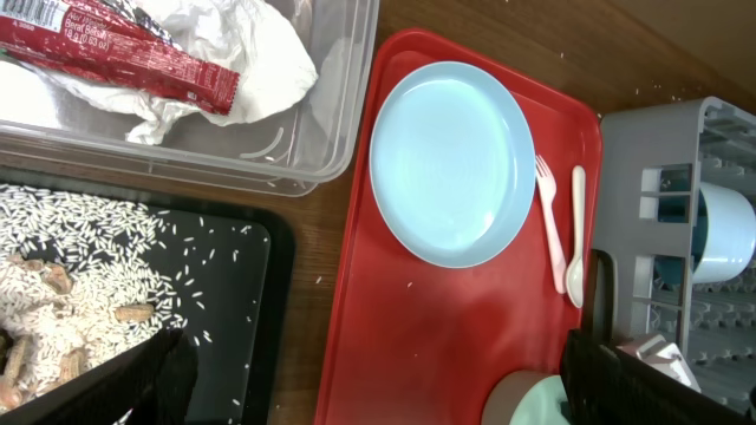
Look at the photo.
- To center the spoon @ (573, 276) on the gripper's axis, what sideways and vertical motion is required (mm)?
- It's 215 mm right and 175 mm down in the gripper's frame.
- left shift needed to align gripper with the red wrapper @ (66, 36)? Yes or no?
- yes
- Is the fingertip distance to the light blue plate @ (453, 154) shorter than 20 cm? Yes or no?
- no
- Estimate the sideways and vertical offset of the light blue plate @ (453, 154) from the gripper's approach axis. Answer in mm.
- You'd move 70 mm right and 37 mm down.
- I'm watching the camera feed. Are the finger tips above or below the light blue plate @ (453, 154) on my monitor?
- In the image, the finger tips are below the light blue plate @ (453, 154).
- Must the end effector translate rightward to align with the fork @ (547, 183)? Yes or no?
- yes
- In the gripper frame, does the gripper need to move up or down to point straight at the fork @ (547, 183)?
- For pointing at the fork @ (547, 183), the required vertical shift in the gripper's own frame is down.
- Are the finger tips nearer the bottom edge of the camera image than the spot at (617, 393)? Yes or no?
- No.
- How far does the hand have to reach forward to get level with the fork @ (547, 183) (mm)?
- It's 312 mm.
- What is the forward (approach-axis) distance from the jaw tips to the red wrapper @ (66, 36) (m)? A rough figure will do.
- Still 0.15 m.
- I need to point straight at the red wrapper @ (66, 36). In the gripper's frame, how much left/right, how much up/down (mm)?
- You'd move 167 mm left and 68 mm up.
